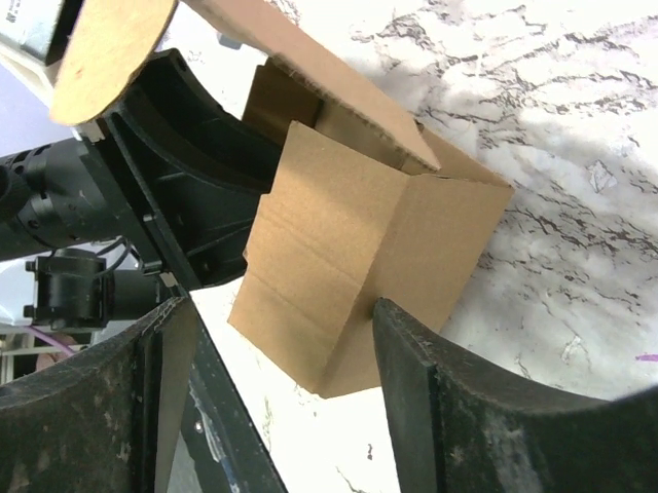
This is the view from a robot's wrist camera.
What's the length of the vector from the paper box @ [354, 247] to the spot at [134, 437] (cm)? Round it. 8 cm
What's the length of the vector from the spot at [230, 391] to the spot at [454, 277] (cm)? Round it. 28 cm
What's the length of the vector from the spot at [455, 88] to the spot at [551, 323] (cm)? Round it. 12 cm
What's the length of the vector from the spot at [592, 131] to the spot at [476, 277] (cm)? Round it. 7 cm
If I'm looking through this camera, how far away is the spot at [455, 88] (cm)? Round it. 22 cm
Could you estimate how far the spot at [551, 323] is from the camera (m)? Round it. 0.18 m
